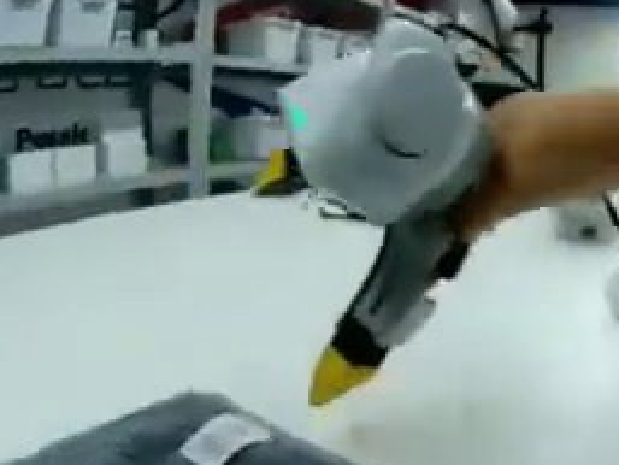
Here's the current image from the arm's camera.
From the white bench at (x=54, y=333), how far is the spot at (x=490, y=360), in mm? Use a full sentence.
The 3D distance between the white bench at (x=54, y=333) and the spot at (x=490, y=360) comes to 396 mm.

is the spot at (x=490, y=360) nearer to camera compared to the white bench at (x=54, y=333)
yes

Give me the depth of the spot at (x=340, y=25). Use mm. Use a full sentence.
The spot at (x=340, y=25) sits 3953 mm from the camera.

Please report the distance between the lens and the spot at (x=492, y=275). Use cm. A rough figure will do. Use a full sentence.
Seen from the camera, the spot at (x=492, y=275) lies at a depth of 58 cm.

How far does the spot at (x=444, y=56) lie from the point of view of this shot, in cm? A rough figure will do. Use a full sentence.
The spot at (x=444, y=56) is at a depth of 18 cm.

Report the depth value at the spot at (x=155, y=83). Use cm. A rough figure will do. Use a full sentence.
In this image, the depth of the spot at (x=155, y=83) is roughly 293 cm.

